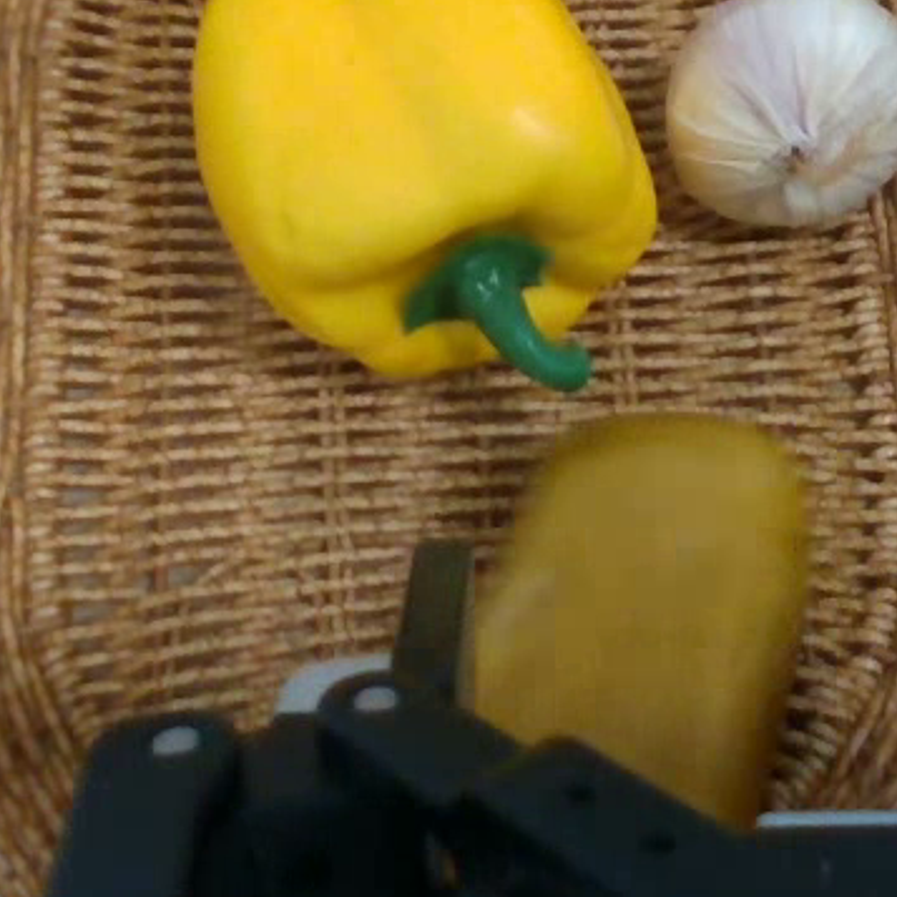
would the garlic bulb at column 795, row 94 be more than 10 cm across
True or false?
False
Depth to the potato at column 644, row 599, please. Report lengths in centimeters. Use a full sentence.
The distance between the lens and the potato at column 644, row 599 is 26.2 cm.
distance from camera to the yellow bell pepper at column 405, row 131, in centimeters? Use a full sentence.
The estimated depth of the yellow bell pepper at column 405, row 131 from the camera is 24.9 cm.
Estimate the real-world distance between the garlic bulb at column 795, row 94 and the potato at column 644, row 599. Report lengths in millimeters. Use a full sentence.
Taking depth into account, the garlic bulb at column 795, row 94 and the potato at column 644, row 599 are 97 mm apart.
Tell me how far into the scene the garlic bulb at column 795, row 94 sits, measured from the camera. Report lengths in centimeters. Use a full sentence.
From where the picture was taken, the garlic bulb at column 795, row 94 is about 27.9 cm away.
